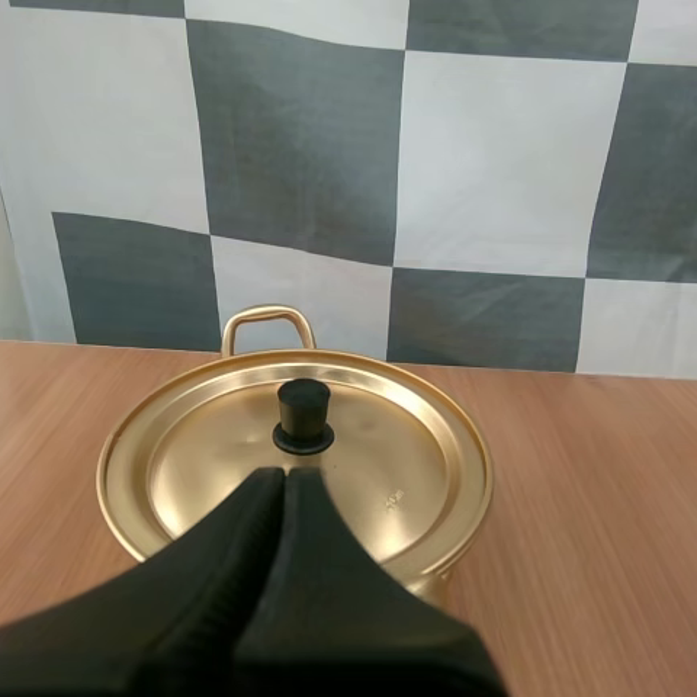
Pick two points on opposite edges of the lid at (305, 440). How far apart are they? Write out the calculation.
Real span ≈ 16.9 cm
Edges: (119, 425), (486, 456)
Span in the image = √((486 - 119)² + (456 - 425)²) = 368 px
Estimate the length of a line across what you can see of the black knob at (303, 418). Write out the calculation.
Real span ≈ 3.2 cm
Edges: (303, 379), (303, 453)
Span in the image = 453 - 379 = 74 px
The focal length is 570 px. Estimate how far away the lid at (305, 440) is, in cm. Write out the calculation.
Depth = focal length × real span / span in the image = 570 × 16.9 / 368 = 26.2 cm
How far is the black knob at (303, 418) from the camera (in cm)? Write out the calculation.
Depth = focal length × real span / span in the image = 570 × 3.2 / 74 = 24.6 cm
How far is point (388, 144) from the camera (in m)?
0.42
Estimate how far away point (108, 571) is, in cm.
27.5
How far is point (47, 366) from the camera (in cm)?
43.6
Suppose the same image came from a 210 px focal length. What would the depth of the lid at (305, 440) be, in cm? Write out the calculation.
Depth = focal length × real span / span in the image = 210 × 16.9 / 368 = 9.6 cm
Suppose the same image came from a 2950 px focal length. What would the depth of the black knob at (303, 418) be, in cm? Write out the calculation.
Depth = focal length × real span / span in the image = 2950 × 3.2 / 74 = 127.6 cm
